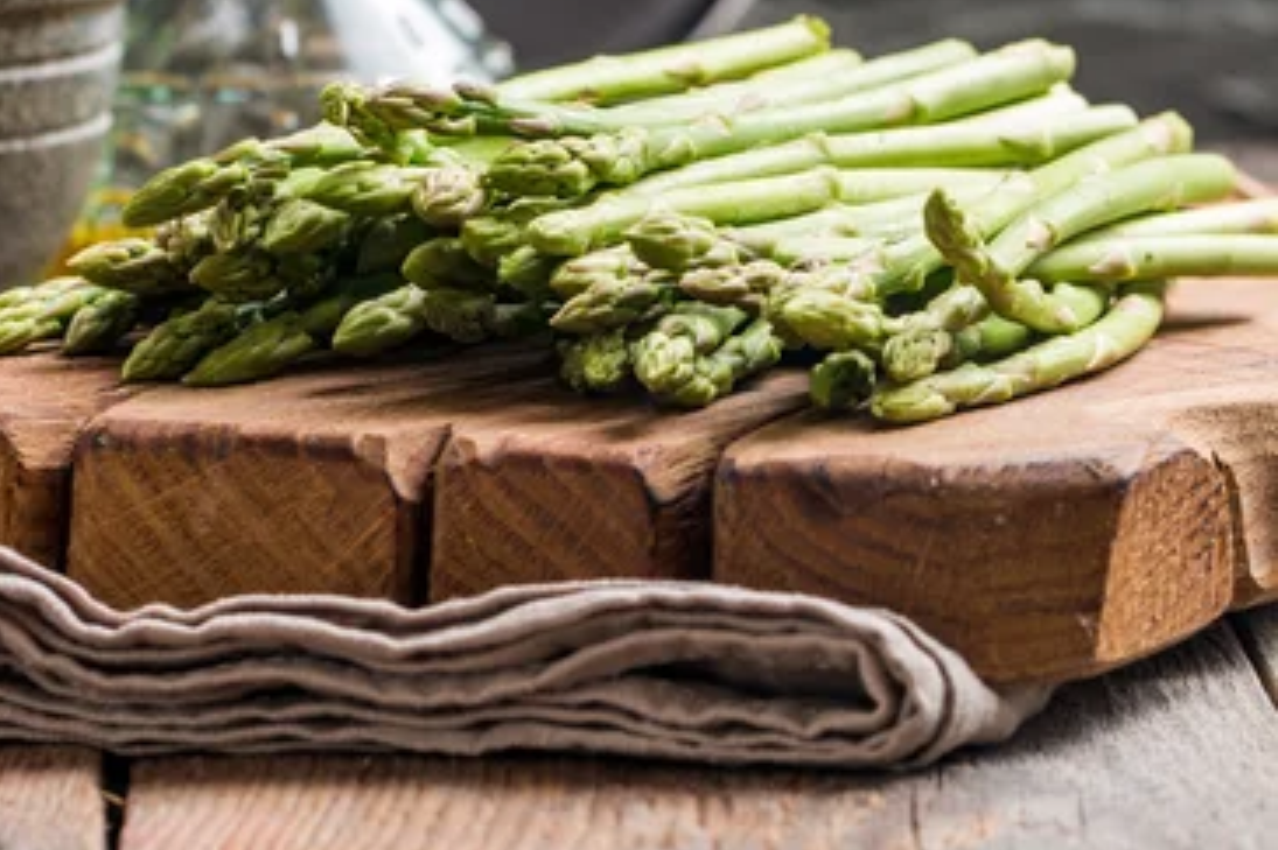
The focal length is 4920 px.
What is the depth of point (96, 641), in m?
0.725
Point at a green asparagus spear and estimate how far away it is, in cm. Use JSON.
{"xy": [807, 82], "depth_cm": 83.4}
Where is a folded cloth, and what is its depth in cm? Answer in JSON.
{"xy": [316, 673], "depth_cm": 71.9}
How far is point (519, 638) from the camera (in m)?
0.713
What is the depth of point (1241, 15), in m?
1.271
